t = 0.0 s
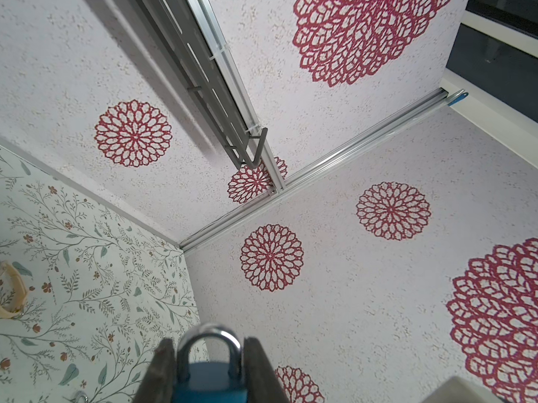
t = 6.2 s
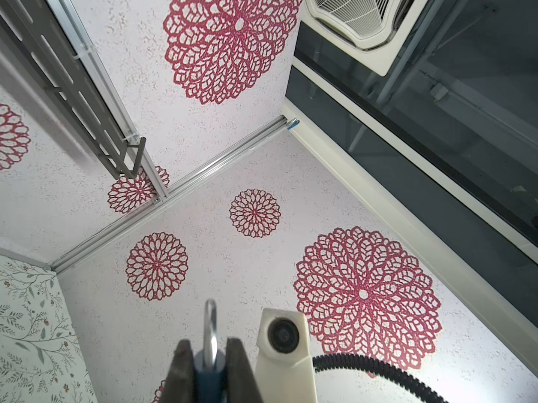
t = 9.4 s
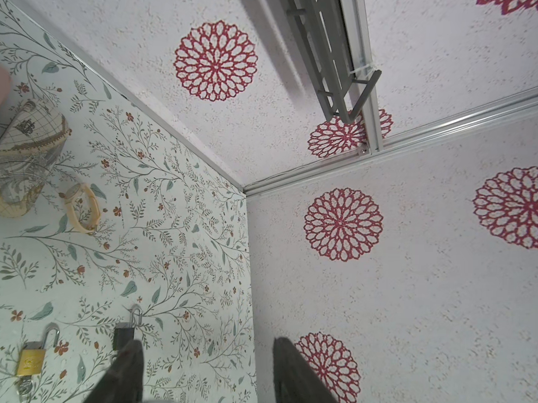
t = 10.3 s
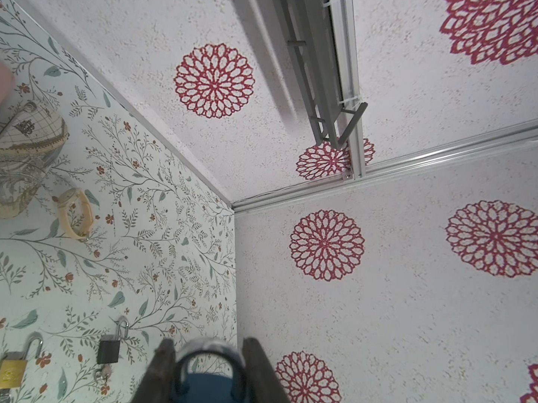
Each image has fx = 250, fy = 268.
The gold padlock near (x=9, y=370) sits 207 mm from the camera.
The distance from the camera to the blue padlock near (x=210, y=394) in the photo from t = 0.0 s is 61 mm.
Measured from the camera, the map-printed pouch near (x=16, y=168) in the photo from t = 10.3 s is 231 mm away.
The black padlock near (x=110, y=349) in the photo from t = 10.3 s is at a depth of 323 mm.
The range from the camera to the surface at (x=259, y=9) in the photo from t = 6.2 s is 581 mm.
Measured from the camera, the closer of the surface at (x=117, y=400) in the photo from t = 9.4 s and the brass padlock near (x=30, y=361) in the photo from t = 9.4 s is the surface at (x=117, y=400) in the photo from t = 9.4 s.
